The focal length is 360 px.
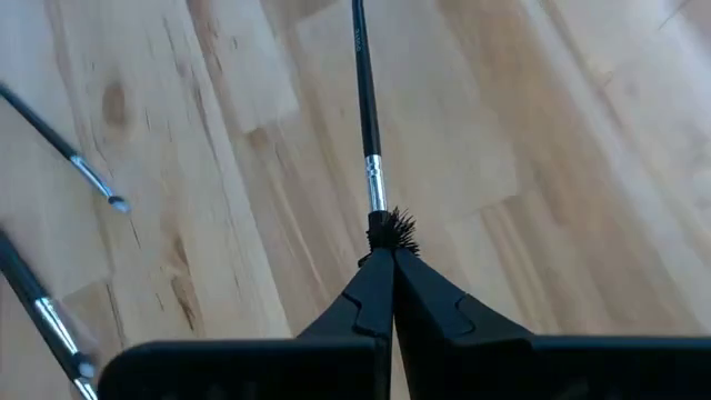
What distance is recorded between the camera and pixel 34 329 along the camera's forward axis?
0.678ft

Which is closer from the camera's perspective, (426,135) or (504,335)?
(504,335)

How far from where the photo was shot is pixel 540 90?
0.170 m

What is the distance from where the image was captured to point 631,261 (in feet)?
0.495

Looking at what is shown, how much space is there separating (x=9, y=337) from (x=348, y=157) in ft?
0.737

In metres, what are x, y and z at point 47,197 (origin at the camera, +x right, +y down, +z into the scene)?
(-0.195, -0.002, 0.221)

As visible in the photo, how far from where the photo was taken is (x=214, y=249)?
0.192 meters

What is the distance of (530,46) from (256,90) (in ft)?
0.476

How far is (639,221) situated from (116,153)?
0.907ft

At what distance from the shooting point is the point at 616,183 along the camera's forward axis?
0.515 feet

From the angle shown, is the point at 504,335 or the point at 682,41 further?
the point at 682,41

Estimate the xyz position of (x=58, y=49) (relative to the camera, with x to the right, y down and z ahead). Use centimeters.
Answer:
(-20.4, -10.1, 23.9)

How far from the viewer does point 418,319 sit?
0.075m

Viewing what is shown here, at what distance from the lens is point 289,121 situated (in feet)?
0.640

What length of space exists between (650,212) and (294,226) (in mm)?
161

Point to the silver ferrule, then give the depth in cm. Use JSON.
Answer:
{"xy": [376, 183], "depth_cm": 12.4}

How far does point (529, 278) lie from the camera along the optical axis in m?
0.158
